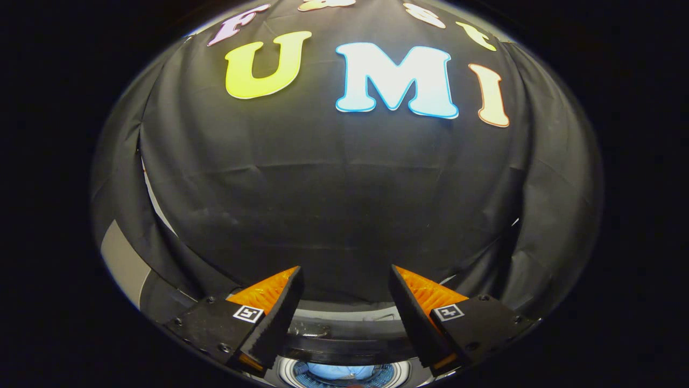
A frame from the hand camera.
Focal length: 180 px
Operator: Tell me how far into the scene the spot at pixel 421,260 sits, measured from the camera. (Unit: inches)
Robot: roughly 29.4 inches
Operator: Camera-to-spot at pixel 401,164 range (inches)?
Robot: roughly 20.4 inches
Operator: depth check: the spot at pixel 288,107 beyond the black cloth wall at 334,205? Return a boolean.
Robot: false
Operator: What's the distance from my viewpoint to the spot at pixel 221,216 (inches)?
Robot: roughly 23.5 inches
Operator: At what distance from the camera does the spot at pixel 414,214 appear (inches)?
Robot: roughly 24.0 inches
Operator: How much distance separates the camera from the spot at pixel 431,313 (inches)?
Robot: roughly 2.6 inches
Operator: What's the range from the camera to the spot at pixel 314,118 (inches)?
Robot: roughly 18.1 inches
